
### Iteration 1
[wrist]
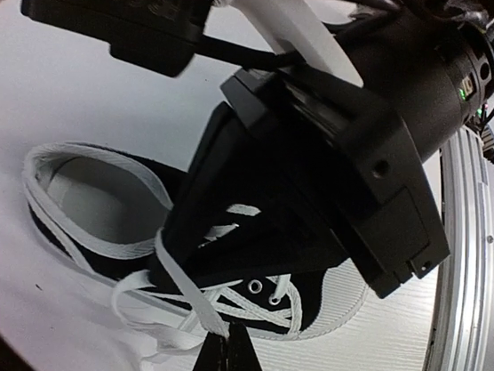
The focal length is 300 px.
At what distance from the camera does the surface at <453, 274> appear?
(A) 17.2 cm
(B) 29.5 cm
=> B
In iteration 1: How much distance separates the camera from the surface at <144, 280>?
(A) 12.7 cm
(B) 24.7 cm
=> A

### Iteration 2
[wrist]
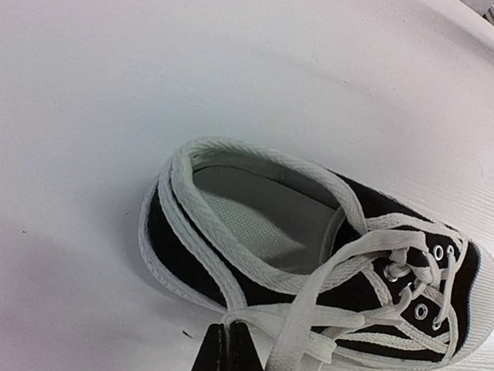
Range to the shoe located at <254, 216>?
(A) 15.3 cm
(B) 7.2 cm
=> A
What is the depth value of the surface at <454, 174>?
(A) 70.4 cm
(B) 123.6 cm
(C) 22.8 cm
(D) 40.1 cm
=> C
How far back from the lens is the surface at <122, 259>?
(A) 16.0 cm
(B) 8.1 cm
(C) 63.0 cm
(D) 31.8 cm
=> A

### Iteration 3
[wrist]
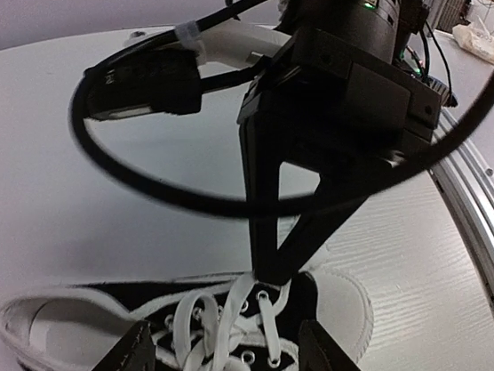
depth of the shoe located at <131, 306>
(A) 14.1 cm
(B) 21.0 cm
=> A
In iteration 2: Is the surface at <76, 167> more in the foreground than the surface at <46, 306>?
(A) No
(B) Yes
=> A

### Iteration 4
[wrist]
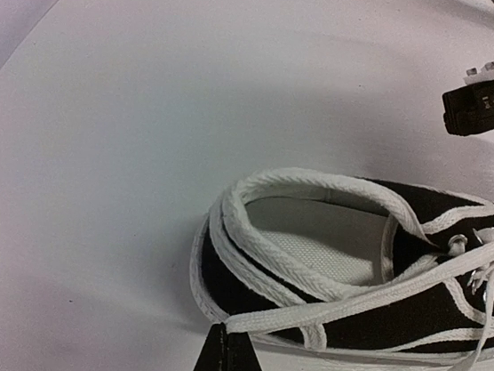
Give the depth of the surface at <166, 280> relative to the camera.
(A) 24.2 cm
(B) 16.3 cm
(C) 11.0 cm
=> B
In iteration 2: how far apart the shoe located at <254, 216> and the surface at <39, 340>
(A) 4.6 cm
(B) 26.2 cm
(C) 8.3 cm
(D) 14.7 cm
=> D
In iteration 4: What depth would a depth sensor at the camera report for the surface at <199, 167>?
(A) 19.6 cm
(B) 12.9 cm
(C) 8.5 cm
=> A
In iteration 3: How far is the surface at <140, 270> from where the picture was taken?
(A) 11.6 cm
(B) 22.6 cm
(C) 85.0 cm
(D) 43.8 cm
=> B
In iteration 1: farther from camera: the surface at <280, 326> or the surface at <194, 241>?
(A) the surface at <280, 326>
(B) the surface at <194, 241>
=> A
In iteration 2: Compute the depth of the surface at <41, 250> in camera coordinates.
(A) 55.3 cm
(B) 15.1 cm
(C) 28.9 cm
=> B
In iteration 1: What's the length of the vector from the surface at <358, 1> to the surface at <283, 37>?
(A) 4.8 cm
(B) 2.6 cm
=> B
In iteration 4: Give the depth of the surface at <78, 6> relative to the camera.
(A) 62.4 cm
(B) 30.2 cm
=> B
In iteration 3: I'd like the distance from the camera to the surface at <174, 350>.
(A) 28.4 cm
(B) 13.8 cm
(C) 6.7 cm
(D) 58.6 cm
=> B
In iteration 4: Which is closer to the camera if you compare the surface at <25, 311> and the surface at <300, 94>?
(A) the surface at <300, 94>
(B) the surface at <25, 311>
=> B
